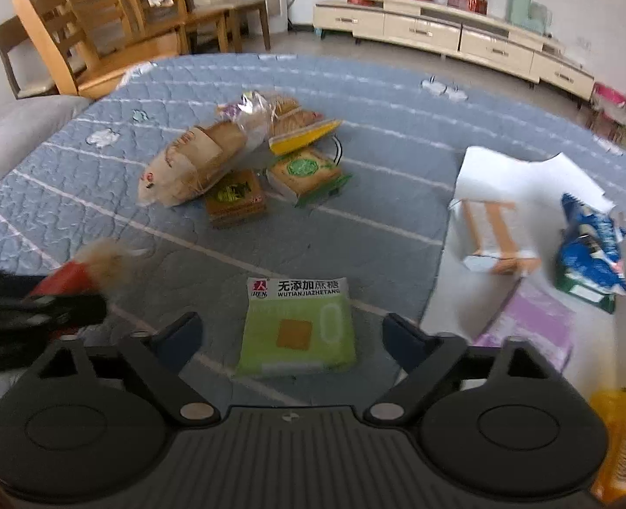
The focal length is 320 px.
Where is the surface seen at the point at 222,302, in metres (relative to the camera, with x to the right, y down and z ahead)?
(-0.053, 0.028, 0.183)

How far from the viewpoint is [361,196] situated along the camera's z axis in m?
0.241

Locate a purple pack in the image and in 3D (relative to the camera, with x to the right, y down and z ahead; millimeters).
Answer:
[535,324], at (118, 38, 140)

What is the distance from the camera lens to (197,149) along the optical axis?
0.616 ft

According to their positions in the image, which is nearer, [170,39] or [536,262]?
[536,262]

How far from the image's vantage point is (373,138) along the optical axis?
11.57 inches

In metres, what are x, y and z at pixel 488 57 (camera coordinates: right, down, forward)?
(1.260, -1.369, 1.741)

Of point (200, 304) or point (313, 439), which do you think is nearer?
point (313, 439)

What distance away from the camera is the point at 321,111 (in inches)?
13.01

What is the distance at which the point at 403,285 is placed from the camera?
190mm

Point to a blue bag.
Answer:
(591, 250)

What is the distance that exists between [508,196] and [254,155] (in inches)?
8.52

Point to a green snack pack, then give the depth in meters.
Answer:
[296, 329], 0.152 meters

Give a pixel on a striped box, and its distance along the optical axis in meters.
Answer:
[492,237], 0.184 meters

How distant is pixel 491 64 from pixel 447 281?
2.404 meters

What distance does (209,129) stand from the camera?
0.208 metres

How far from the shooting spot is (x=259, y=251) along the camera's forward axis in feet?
0.680

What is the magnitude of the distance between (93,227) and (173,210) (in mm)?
74

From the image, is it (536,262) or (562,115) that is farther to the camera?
(562,115)

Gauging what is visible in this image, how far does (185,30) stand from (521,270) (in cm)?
182.6

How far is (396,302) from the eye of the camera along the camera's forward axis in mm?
182

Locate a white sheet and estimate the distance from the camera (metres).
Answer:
(525, 180), 0.229 metres
